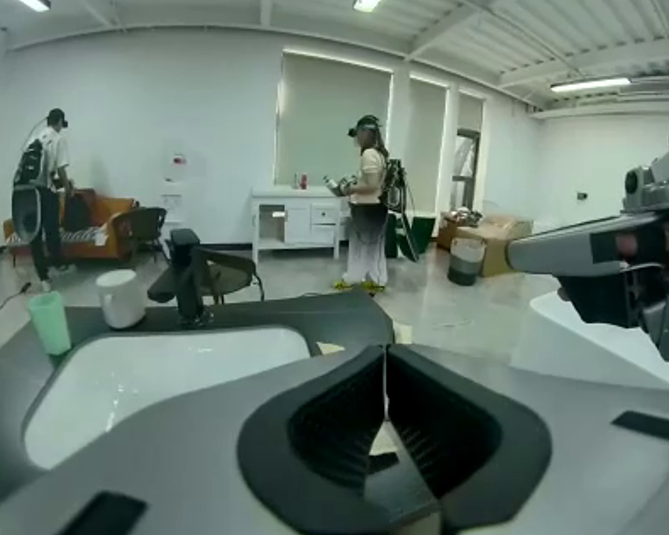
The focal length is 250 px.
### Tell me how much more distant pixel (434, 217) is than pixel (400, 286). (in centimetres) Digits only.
79

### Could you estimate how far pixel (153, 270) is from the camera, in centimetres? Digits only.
246

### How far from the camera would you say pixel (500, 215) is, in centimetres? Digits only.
283

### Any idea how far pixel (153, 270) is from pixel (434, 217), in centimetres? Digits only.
336

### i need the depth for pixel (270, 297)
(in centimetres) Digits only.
218

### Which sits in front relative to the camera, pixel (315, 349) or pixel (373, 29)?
pixel (315, 349)

